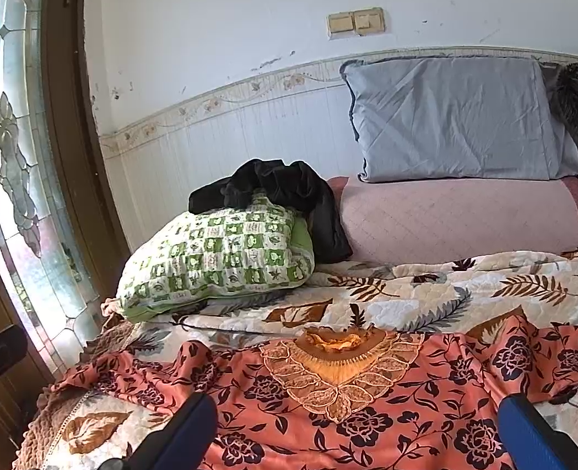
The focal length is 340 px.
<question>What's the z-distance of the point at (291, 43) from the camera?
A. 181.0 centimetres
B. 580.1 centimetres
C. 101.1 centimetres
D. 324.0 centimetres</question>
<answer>C</answer>
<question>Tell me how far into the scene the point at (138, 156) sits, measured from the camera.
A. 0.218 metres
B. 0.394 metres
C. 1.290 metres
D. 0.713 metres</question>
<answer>C</answer>
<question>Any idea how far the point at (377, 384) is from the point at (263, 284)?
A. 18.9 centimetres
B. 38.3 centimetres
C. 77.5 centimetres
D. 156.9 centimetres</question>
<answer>B</answer>
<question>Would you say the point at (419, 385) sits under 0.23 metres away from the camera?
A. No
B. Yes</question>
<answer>A</answer>
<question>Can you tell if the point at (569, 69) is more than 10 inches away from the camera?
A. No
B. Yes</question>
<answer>B</answer>
